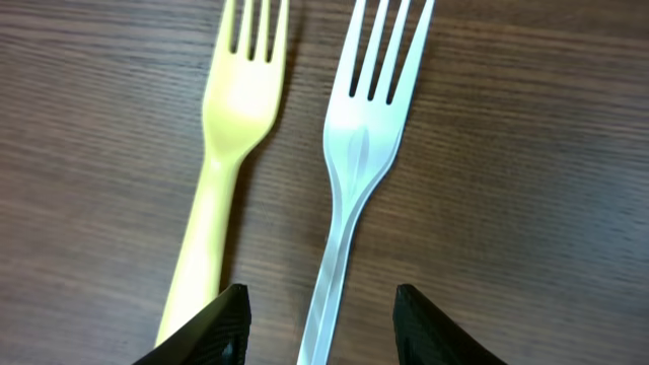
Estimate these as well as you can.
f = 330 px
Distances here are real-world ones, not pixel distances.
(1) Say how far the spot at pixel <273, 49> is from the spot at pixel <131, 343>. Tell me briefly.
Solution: ~13 cm
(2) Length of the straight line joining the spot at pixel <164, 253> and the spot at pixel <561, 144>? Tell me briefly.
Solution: approx 15 cm
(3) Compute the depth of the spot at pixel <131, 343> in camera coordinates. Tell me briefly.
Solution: Estimated at 13 cm.
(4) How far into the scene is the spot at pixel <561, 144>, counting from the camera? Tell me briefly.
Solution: Around 11 cm.
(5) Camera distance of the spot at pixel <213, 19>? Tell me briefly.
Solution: Looks like 12 cm.
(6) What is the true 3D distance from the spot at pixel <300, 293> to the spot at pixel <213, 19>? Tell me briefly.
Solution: ~11 cm
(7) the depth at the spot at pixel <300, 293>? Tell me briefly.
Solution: Approximately 13 cm.
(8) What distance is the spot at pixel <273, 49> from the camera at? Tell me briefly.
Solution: It's about 12 cm away.
